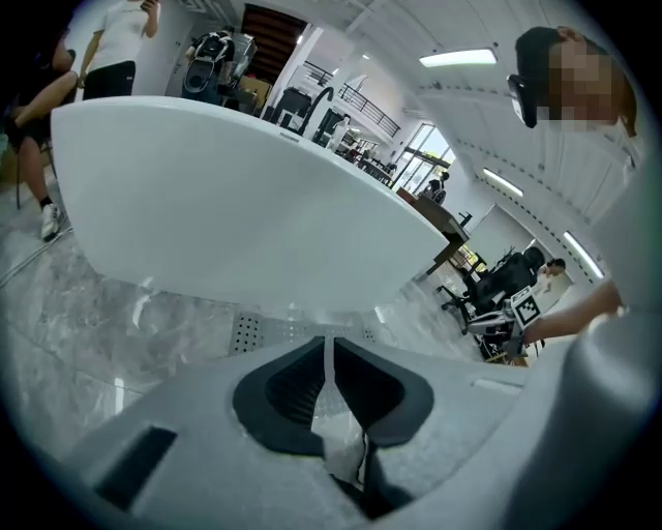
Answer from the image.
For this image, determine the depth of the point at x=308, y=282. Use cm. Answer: about 57.3cm
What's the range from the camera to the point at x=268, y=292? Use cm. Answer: about 56.2cm
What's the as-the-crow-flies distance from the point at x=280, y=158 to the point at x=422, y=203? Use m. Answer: about 1.735m
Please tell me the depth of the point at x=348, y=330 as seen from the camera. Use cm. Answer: about 75.8cm
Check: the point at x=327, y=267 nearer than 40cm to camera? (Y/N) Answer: N
